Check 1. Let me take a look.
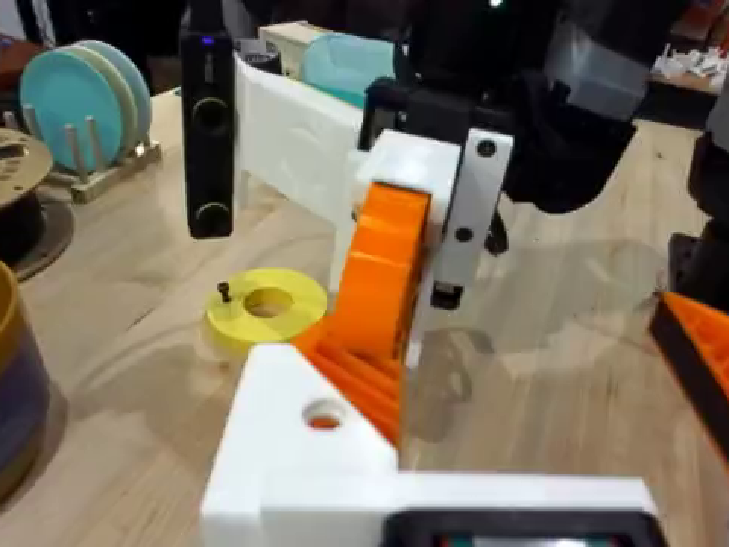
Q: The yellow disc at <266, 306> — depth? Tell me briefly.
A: The estimated depth of the yellow disc at <266, 306> from the camera is 439 millimetres.
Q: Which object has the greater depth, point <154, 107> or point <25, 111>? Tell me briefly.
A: Of point <154, 107> and point <25, 111>, the one with the larger depth is point <154, 107>.
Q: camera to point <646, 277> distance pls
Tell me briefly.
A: Looking through the camera, point <646, 277> is about 509 millimetres away.
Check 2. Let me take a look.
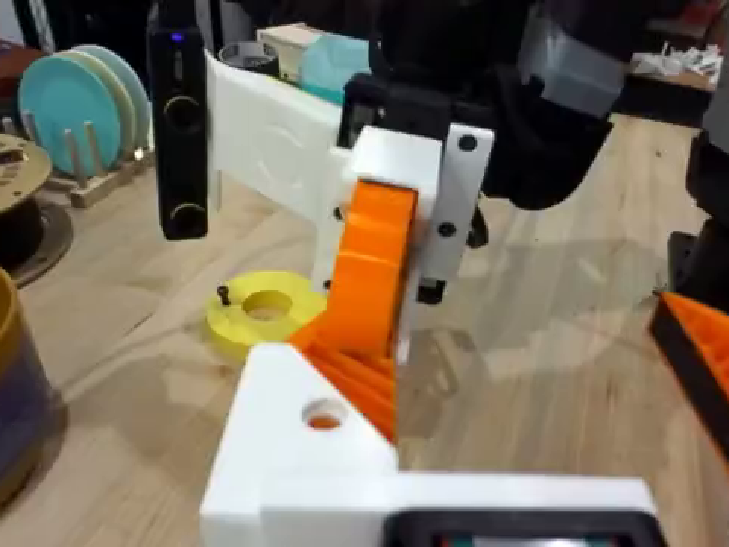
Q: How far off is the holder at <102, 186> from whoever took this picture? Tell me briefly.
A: The holder at <102, 186> sits 573 millimetres from the camera.
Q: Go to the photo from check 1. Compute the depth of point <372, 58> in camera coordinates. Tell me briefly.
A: The camera sees point <372, 58> at a depth of 771 millimetres.
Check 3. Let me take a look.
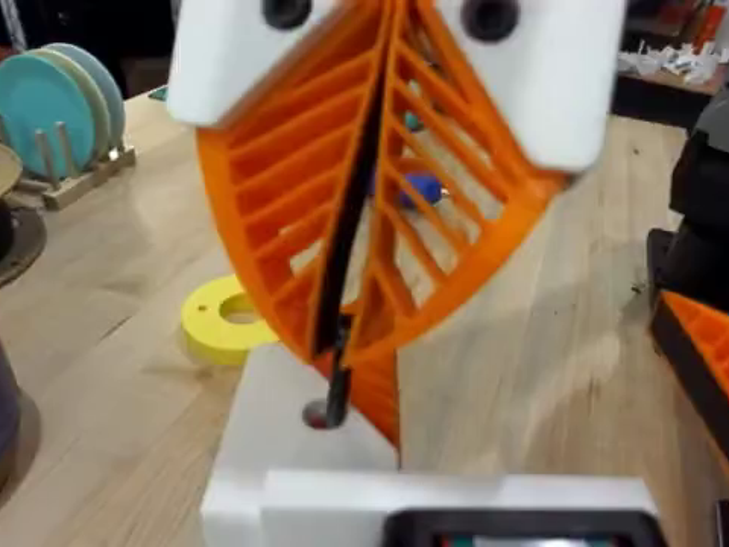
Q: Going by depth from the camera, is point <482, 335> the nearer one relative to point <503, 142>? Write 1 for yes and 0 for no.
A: 0
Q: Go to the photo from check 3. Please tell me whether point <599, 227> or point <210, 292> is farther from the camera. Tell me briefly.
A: Of point <599, 227> and point <210, 292>, the more remote from the camera is point <599, 227>.
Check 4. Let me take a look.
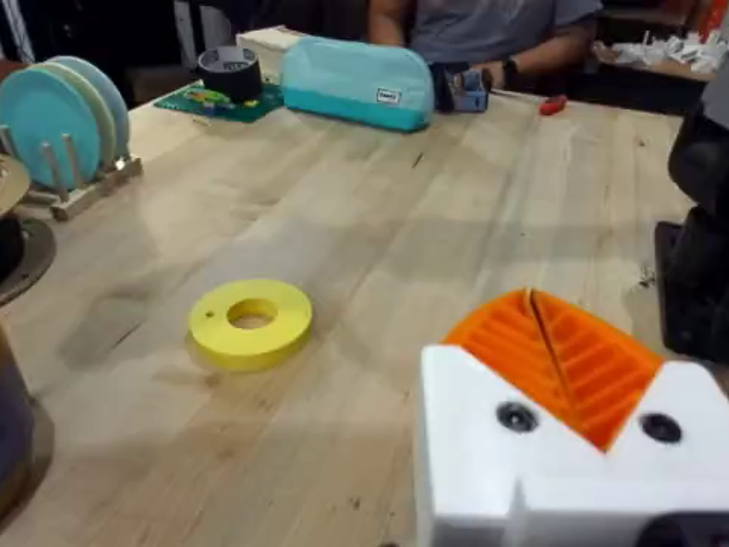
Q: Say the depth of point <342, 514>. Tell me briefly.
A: Point <342, 514> is at a depth of 304 millimetres.
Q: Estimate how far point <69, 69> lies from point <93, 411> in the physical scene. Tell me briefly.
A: In the real scene, point <93, 411> and point <69, 69> are separated by 364 millimetres, point to point.
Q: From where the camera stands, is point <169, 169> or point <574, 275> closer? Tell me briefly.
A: Of point <574, 275> and point <169, 169>, the one nearer the lens is point <574, 275>.
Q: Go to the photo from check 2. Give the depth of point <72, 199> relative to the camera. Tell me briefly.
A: The z-distance from the camera to point <72, 199> is 558 millimetres.
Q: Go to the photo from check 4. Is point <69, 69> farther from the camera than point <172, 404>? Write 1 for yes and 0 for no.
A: 1
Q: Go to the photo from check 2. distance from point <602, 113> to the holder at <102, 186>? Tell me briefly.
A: The straight-line distance between point <602, 113> and the holder at <102, 186> is 483 millimetres.
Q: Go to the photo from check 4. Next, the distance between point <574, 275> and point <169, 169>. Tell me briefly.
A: The distance from point <574, 275> to point <169, 169> is 462 millimetres.
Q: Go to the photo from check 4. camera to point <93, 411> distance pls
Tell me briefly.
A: Seen from the camera, point <93, 411> lies at a depth of 362 millimetres.
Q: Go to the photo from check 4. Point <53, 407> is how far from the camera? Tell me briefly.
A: Relative to the camera, point <53, 407> sits at a depth of 364 millimetres.
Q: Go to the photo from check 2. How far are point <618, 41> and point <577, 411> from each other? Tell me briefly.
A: The direct distance between point <618, 41> and point <577, 411> works out to 233 millimetres.
